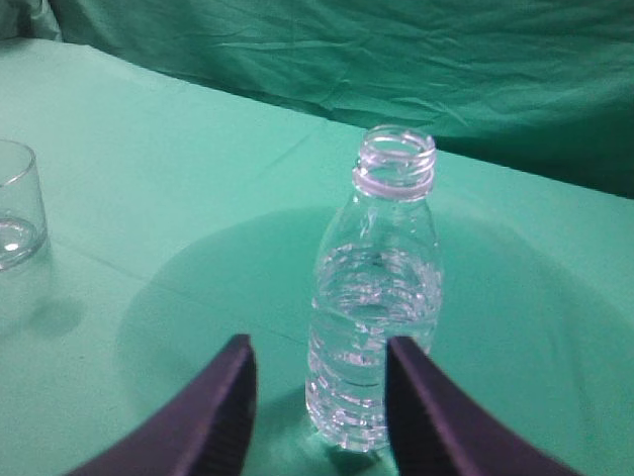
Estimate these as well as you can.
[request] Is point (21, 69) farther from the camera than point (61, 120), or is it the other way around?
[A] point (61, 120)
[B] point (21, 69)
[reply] B
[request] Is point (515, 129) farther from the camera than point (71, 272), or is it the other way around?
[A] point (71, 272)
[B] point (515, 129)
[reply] B
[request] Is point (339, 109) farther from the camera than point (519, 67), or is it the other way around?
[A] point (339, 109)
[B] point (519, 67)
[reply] A
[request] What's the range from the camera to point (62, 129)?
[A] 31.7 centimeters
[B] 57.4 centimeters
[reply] B
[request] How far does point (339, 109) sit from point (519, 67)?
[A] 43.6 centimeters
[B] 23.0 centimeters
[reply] B
